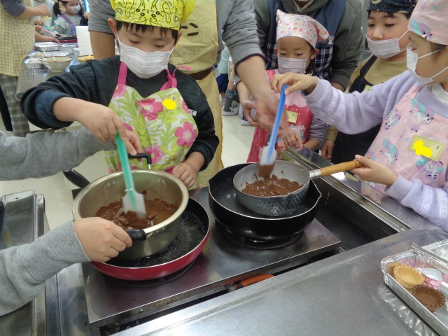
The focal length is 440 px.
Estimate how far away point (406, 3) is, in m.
1.45
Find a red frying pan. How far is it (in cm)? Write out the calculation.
Pixel: (166, 255)
Edges: (117, 278), (208, 225)
Apparent span = √((208 - 117)² + (278 - 225)²) = 105 px
Real span ≈ 21.6 cm
Distance = focal length · real span / apparent span = 440 · 21.6 / 105 = 90.5 cm
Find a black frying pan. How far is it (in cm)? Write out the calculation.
Pixel: (253, 219)
Edges: (208, 197), (309, 223)
Apparent span = √((309 - 208)² + (223 - 197)²) = 104 px
Real span ≈ 22.6 cm
Distance = focal length · real span / apparent span = 440 · 22.6 / 104 = 95.6 cm
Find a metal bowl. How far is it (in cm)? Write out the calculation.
Pixel: (154, 190)
Edges: (80, 192), (180, 217)
Apparent span = √((180 - 80)² + (217 - 192)²) = 103 px
Real span ≈ 22.9 cm
Distance = focal length · real span / apparent span = 440 · 22.9 / 103 = 97.8 cm
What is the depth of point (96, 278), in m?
0.90
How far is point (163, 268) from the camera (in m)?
0.84
